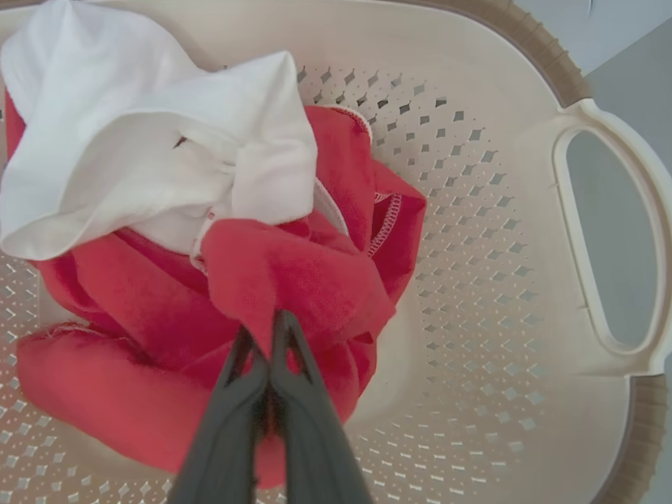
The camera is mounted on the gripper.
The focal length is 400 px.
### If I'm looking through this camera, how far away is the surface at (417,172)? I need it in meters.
That's 0.268 meters.

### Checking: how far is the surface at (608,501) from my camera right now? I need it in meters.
The surface at (608,501) sits about 0.156 meters away.

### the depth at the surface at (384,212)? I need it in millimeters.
Approximately 245 millimeters.

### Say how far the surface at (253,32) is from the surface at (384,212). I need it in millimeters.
About 120 millimeters.

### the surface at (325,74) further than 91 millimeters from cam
yes

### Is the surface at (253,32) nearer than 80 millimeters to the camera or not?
no

